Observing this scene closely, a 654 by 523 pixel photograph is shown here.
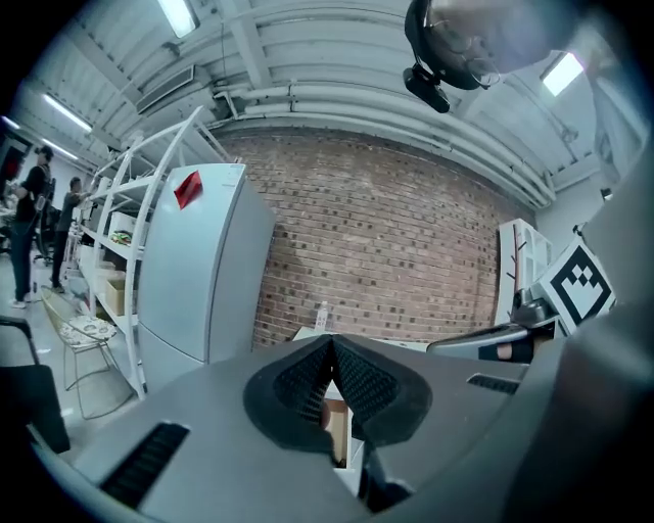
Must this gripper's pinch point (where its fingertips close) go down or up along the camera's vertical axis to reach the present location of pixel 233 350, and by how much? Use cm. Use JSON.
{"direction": "down", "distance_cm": 45.4}

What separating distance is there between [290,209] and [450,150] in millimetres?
1615

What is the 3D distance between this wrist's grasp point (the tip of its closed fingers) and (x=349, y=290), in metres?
0.987

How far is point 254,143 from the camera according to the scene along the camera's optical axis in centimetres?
122.3

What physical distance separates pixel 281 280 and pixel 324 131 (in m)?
1.436

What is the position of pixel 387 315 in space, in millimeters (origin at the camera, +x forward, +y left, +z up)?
(1051, -440, -390)

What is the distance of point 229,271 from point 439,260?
1422 millimetres

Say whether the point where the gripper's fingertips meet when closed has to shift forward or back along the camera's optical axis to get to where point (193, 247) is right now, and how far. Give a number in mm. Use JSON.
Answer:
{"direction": "forward", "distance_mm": 390}

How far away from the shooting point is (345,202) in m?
1.139

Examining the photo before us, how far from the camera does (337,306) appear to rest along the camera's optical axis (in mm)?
1064

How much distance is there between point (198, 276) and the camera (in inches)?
19.41

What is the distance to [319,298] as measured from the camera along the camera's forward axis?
1071 mm

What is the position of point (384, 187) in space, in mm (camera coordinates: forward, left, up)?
(1151, -470, 612)

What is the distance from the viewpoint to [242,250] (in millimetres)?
706

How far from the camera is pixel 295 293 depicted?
107.6 centimetres

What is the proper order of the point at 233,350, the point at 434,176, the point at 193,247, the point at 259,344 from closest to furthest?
the point at 193,247, the point at 233,350, the point at 259,344, the point at 434,176

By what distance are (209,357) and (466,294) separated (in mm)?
1800

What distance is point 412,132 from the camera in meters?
1.041

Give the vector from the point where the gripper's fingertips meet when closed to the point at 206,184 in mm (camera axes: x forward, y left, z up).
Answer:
(410, 523, 386)

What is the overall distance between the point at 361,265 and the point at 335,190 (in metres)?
0.617

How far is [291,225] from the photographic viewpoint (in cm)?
112.6

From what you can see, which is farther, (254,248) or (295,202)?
(295,202)

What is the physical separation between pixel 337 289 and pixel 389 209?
73.8 cm

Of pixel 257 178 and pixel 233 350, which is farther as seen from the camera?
pixel 257 178

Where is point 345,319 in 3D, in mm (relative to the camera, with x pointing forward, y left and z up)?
(1054, -131, -409)

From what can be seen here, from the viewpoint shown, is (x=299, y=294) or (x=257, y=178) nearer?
(x=299, y=294)

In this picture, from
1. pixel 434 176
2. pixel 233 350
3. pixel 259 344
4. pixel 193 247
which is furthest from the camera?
pixel 434 176
